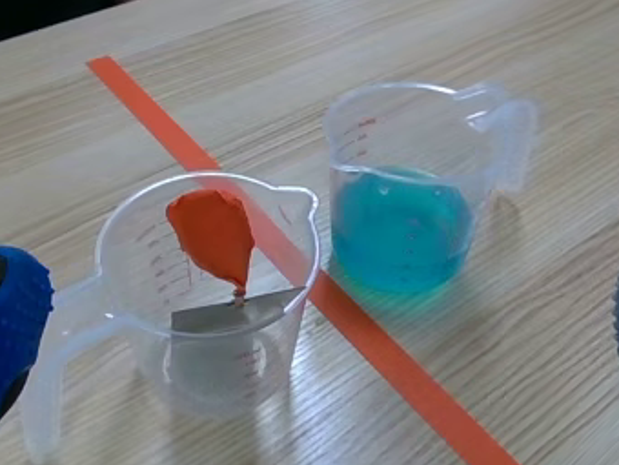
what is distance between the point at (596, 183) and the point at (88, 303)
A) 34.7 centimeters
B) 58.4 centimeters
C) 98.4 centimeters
A
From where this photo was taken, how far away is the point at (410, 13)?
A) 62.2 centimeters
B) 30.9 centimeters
A
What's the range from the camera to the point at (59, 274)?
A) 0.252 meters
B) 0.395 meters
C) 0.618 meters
B
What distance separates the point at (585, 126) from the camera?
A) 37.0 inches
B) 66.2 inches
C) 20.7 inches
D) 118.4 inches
C
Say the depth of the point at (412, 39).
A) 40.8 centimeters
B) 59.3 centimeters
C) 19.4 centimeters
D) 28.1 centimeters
B
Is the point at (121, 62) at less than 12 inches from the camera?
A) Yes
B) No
B
